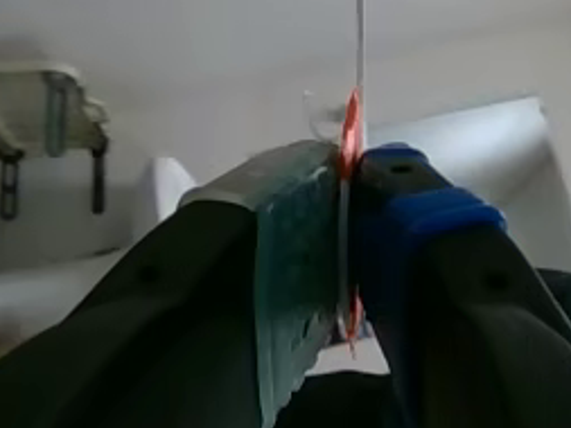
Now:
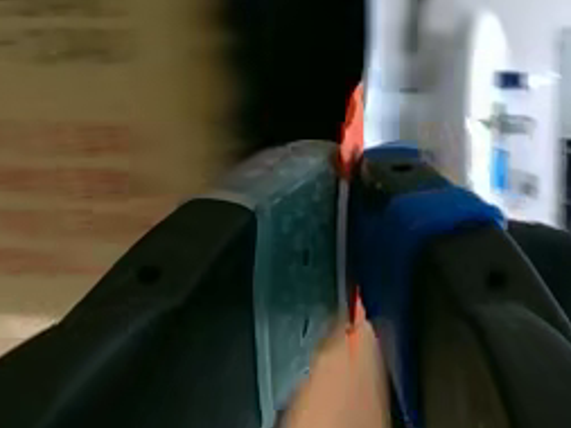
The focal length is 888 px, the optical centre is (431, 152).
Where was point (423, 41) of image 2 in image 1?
[109, 198]
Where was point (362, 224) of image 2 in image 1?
on the gripper
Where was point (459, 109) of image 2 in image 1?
hidden
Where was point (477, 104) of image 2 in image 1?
hidden
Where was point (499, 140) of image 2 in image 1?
hidden
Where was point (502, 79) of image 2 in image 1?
hidden
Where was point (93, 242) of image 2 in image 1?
out of view
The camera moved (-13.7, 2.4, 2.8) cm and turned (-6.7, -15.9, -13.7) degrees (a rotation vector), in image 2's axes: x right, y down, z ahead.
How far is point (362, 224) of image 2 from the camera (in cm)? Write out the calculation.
Same point in image 1: it moves with the camera, so can't triangulate
Depth by eye ~ 11.8 cm
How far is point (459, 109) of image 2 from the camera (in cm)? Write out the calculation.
Same point in image 1: hidden, so can't triangulate
Depth by eye ~ 231.5 cm
